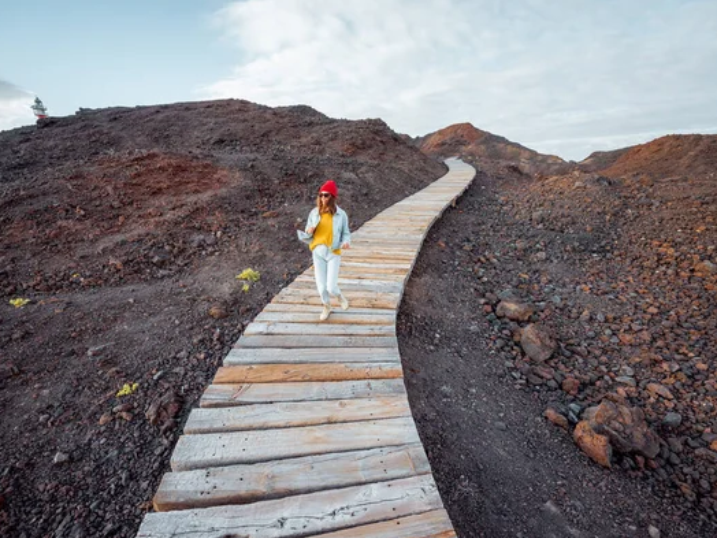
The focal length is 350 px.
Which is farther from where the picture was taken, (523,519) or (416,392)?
(416,392)

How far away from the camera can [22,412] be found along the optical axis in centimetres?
350

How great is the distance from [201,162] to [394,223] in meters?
6.47

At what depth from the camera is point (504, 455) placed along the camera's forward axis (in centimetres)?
342

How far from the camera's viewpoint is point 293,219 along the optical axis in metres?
8.45

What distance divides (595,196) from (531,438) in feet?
31.0

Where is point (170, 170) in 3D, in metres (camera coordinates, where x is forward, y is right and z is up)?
(9.80, -5.42, 2.83)

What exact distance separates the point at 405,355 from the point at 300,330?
56.0 inches

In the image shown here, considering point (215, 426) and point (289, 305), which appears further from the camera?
point (289, 305)

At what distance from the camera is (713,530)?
2950mm

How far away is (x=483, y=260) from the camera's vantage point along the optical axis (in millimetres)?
7856

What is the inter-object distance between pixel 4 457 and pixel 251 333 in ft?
7.86

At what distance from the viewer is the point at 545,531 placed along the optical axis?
2.76 meters

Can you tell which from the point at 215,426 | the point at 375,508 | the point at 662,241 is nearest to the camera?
the point at 375,508

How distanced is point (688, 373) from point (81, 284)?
30.4 ft

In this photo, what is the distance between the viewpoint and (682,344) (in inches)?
198

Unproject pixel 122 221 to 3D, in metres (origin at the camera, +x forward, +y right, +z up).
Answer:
(7.86, -5.48, 1.11)

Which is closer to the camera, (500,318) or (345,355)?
(345,355)

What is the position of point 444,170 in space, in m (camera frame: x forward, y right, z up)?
(20.31, 4.94, 5.74)

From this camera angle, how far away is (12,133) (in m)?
16.5

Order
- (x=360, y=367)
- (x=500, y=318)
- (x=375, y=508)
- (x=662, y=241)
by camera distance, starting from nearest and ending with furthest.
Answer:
(x=375, y=508) < (x=360, y=367) < (x=500, y=318) < (x=662, y=241)

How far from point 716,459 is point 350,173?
1125 cm

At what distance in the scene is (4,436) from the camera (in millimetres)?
3245
